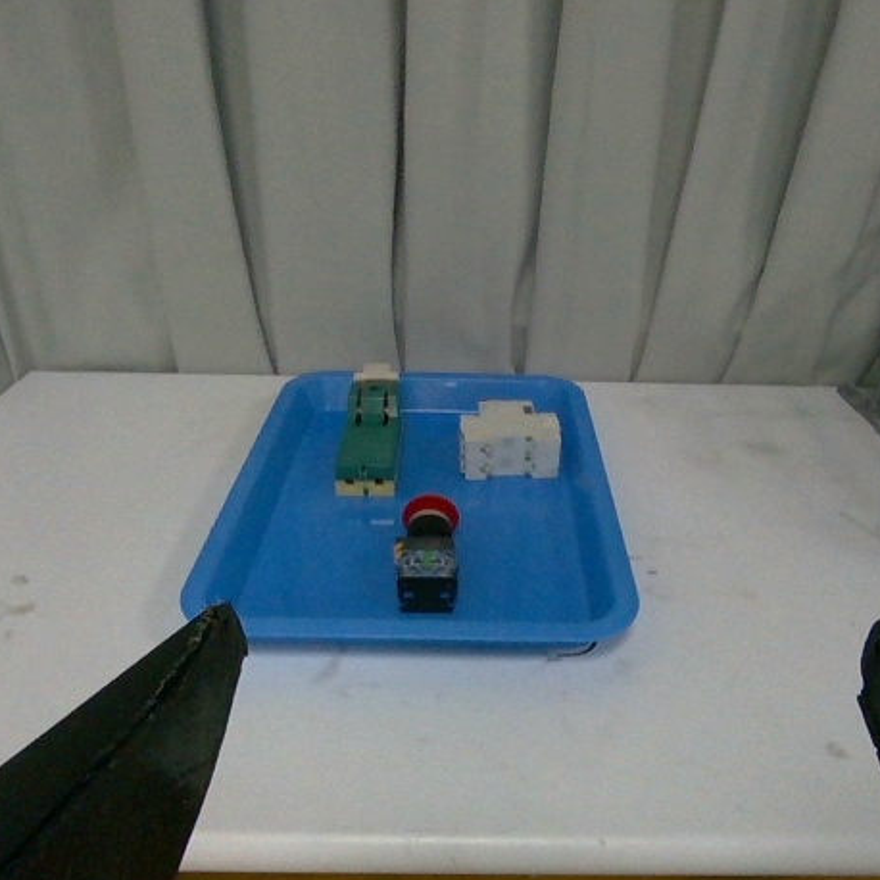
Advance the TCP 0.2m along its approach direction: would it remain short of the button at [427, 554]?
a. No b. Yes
b
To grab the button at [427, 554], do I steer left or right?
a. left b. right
a
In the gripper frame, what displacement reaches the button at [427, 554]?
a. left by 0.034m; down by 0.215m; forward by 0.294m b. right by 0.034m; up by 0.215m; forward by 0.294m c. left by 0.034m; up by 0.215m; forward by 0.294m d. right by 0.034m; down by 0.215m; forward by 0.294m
a
